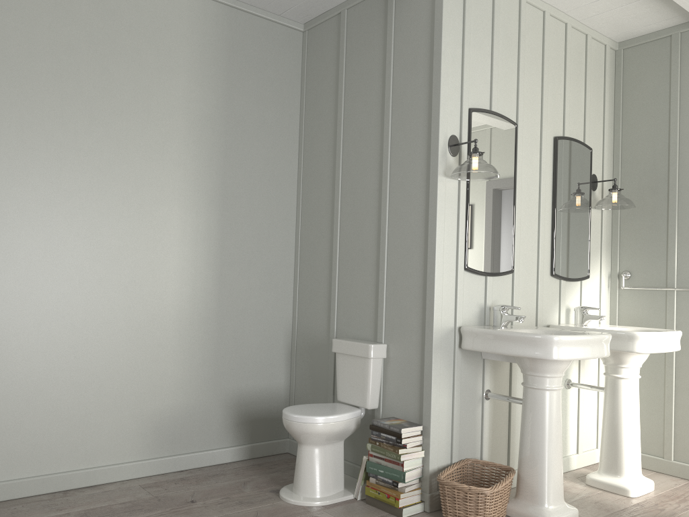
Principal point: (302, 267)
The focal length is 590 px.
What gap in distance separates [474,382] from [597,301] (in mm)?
1336

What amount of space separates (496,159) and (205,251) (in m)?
1.70

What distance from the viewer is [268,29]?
3.74 meters

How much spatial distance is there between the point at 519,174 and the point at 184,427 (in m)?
2.37

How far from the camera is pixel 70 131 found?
302 centimetres

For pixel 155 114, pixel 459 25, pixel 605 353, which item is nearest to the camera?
pixel 605 353

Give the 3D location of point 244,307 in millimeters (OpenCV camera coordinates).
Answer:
(-356, 245, 3630)

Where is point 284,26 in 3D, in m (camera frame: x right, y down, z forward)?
(-0.11, -1.55, 3.81)

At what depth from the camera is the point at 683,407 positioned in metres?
3.60

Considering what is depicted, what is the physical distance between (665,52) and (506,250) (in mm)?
1820

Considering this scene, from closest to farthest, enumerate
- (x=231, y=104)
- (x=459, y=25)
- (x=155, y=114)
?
(x=459, y=25), (x=155, y=114), (x=231, y=104)

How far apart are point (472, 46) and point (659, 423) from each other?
258 cm

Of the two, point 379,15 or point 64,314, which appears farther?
point 379,15

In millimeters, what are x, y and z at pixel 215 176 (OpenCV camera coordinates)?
(-515, -538, 3514)

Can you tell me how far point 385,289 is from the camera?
3.18 m

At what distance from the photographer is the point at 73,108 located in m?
3.03

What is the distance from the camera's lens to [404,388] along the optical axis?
3.05 metres

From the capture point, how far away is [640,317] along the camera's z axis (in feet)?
12.5

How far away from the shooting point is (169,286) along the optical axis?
3337 millimetres

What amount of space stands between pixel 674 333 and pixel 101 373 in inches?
122

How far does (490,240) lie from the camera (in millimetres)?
3159

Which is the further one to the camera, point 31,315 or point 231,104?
point 231,104

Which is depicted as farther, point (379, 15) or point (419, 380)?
point (379, 15)
